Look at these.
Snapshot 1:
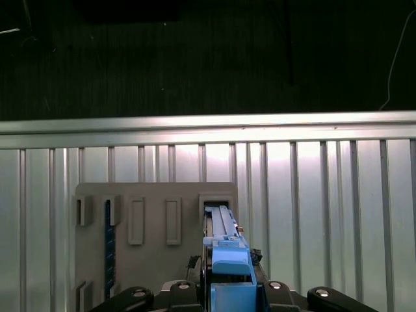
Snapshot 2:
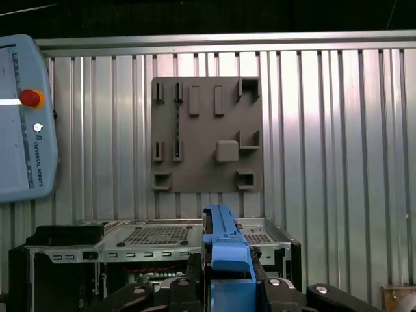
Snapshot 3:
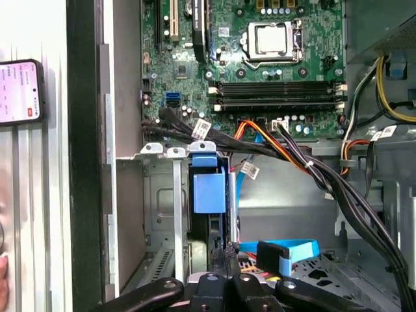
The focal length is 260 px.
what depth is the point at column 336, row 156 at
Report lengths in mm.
321 millimeters.
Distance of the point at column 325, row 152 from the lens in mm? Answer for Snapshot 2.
487 millimeters.
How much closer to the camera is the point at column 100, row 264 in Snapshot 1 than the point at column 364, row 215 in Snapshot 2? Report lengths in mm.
161 millimeters.
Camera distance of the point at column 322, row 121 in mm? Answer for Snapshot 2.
490 millimeters.
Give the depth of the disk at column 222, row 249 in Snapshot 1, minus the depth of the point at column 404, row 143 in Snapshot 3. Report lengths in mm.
-72 millimeters.
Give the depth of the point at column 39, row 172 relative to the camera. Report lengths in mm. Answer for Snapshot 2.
447 millimeters.
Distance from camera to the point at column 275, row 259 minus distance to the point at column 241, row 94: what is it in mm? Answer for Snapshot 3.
-180 millimeters.
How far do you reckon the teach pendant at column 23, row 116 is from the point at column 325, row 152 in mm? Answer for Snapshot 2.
555 millimeters.
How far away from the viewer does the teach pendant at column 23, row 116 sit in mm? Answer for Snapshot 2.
451 millimeters.
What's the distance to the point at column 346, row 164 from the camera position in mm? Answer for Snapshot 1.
336 millimeters.
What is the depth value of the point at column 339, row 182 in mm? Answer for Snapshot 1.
335 millimeters.
